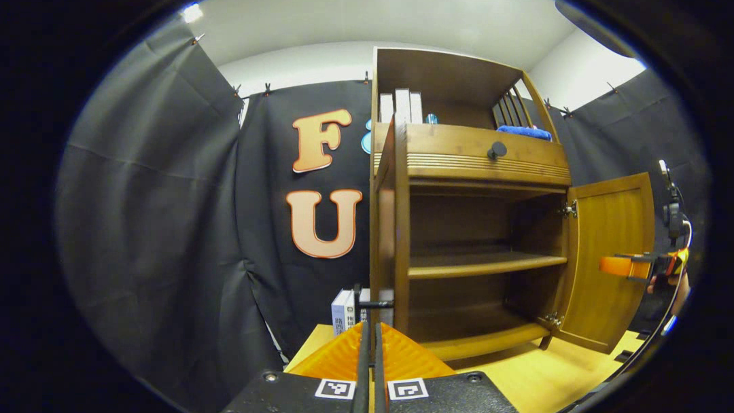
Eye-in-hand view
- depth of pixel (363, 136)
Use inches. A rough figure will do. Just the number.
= 35
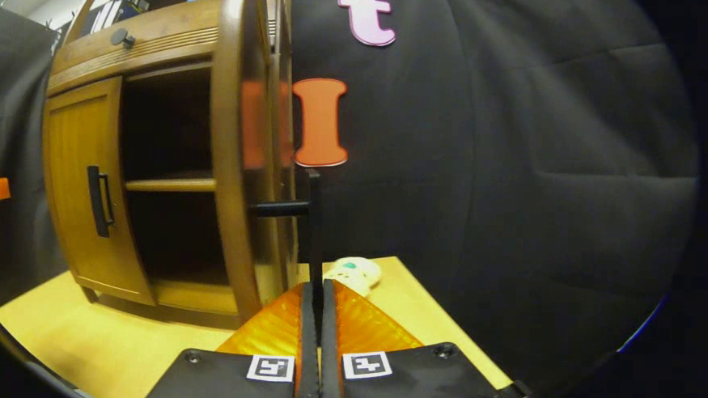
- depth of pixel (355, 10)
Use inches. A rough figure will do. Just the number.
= 27
